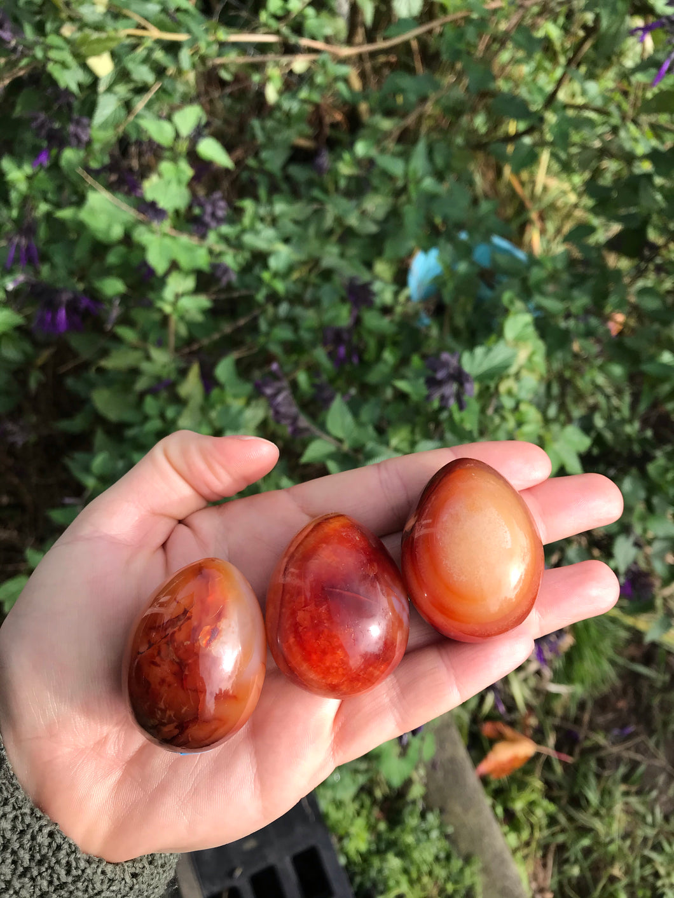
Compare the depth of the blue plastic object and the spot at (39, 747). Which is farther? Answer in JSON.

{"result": "blue plastic object"}

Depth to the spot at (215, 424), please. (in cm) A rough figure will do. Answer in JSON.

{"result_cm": 35}

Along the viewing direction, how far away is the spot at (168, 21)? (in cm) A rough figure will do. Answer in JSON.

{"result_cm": 32}

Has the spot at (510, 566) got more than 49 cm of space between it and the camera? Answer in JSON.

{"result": false}

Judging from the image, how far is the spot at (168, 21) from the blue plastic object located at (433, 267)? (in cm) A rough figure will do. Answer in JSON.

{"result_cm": 20}

